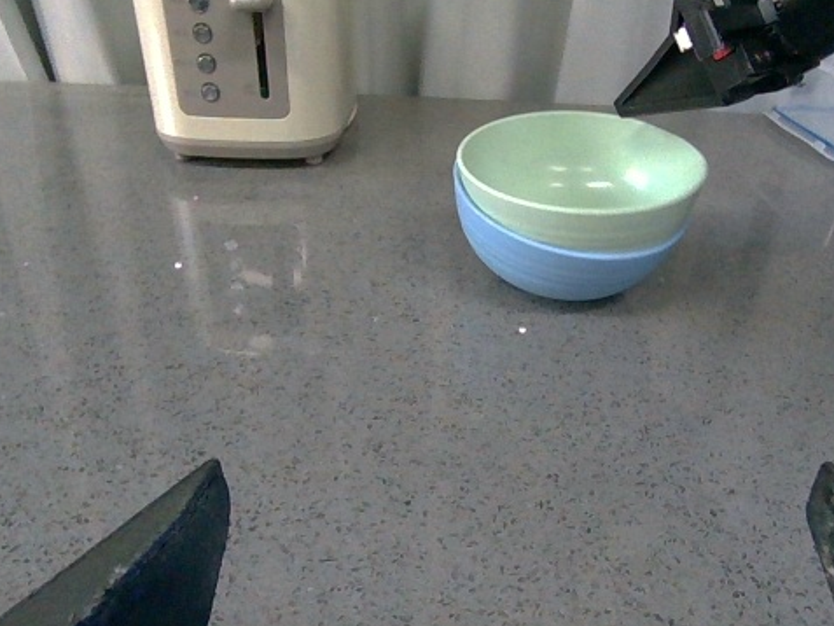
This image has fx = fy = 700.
sideways move to the blue bowl @ (546,270):
44 mm right.
the blue bowl @ (546,270) depth:
372 mm.
fingertip-to-green bowl @ (577,180) distance:
383 mm.
